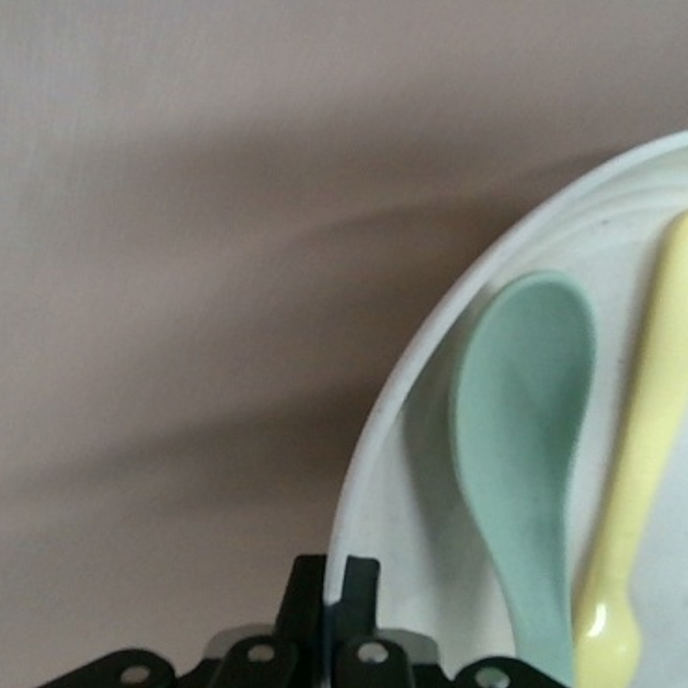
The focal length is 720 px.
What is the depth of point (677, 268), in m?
0.182
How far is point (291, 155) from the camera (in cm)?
20.3
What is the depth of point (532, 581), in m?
0.184
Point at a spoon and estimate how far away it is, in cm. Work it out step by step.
Pixel: (525, 365)
Opposite edges: (506, 602), (529, 274)
Apparent size = √((529 − 506)² + (602 − 274)²) = 329 px
Actual size ≈ 8.3 cm
Depth = focal length × actual size ÷ apparent size = 720 × 8.3 ÷ 329 = 18.2 cm
